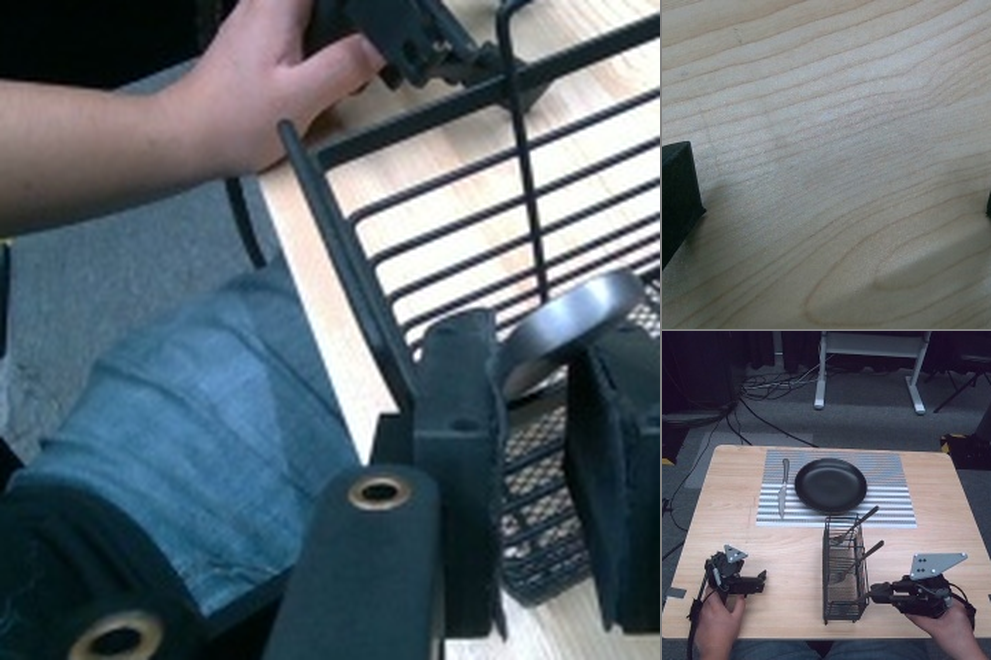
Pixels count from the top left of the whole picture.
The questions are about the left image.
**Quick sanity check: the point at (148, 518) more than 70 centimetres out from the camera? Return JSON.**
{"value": false}

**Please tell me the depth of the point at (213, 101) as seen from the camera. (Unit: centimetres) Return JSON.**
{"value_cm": 36.6}

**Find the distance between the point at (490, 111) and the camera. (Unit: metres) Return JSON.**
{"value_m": 0.357}

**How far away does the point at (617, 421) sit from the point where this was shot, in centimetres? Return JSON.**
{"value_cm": 7.4}

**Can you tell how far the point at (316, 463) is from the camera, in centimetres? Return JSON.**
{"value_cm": 38.0}

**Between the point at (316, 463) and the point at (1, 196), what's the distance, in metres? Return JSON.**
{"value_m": 0.185}

